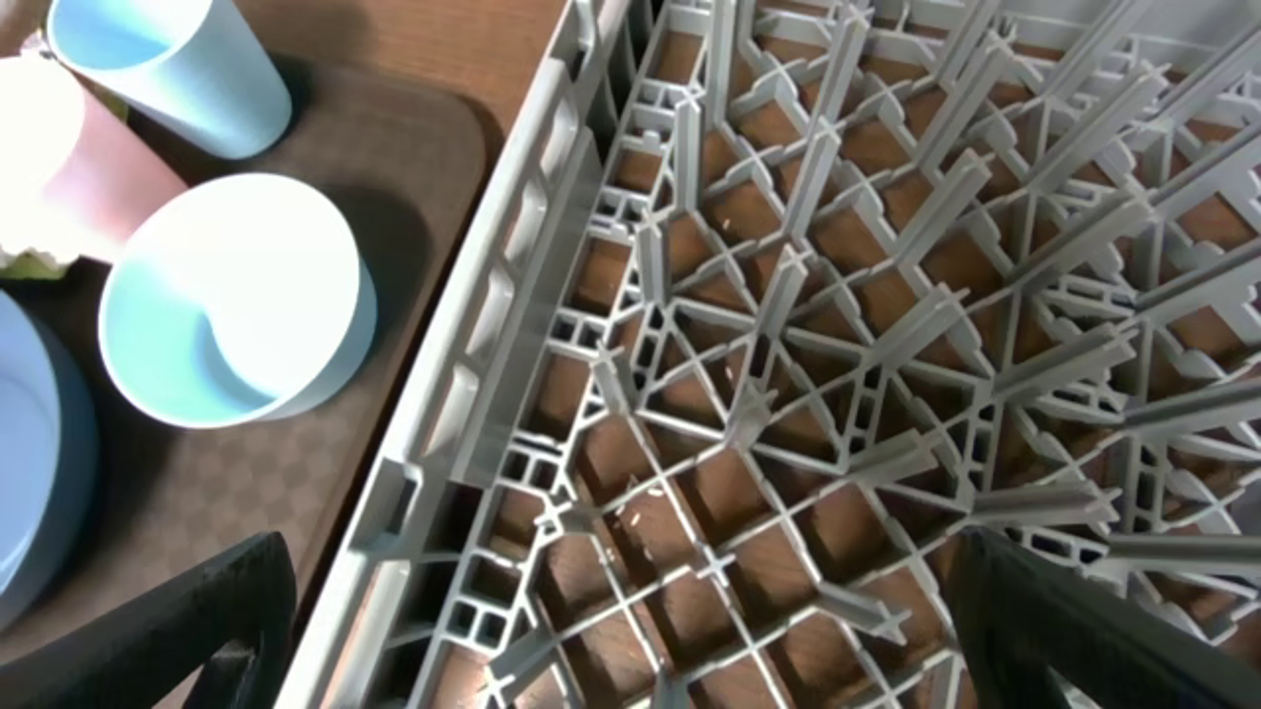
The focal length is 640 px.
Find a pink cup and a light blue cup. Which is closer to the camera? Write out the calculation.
Pink cup: pixel (89, 184), depth ≈ 27.7 cm
Light blue cup: pixel (239, 298), depth ≈ 32.8 cm
Depths: 27.7 < 32.8
Answer: pink cup
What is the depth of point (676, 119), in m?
0.26
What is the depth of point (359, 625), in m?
0.21
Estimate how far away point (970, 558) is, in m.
0.09
